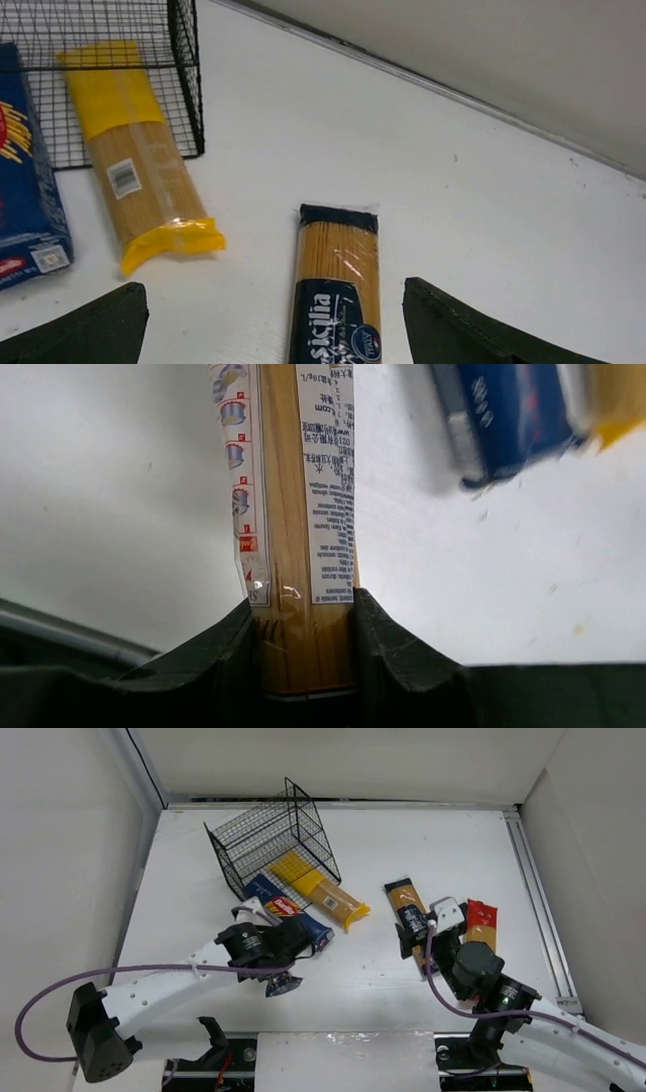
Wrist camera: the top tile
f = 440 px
| fingertips → the blue box at pixel (3, 162) (centimetres) | 32 |
